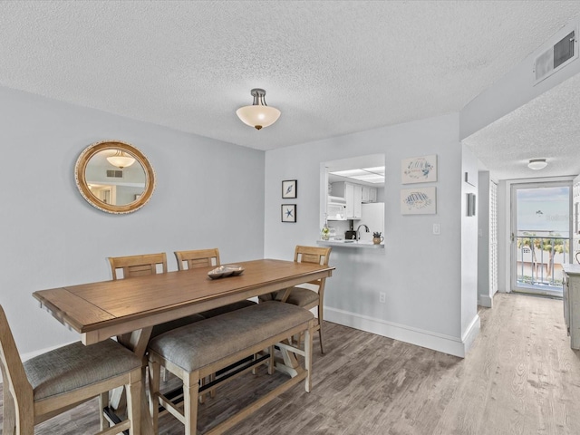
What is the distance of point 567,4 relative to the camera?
147 centimetres

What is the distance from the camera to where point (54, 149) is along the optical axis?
9.02 ft

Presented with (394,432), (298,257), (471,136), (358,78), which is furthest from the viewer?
(298,257)

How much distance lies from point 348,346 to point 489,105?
8.37 ft

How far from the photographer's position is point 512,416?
2.03m

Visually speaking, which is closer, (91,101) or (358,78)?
(358,78)

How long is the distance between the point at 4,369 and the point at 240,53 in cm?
204

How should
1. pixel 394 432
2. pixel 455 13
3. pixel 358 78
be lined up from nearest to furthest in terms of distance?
pixel 455 13 → pixel 394 432 → pixel 358 78

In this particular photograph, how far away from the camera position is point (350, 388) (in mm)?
2369

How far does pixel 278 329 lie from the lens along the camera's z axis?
6.70 feet

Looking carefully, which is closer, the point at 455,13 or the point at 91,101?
the point at 455,13

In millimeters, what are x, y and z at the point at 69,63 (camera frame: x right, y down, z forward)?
(-1547, -1077, 2111)

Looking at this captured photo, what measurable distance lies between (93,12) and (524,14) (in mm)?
2246

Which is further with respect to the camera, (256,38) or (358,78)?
(358,78)

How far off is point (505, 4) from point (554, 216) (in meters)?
4.96

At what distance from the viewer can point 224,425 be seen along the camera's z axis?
171 cm

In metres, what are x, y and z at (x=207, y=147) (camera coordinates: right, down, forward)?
(-1.08, -0.92, 3.96)

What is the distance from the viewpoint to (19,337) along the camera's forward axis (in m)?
2.59

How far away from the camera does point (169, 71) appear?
86.8 inches

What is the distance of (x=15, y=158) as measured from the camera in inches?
100

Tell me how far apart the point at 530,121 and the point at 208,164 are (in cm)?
335

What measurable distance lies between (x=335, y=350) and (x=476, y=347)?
57.8 inches

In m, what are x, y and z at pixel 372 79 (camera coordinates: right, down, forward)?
(0.63, -1.06, 2.30)
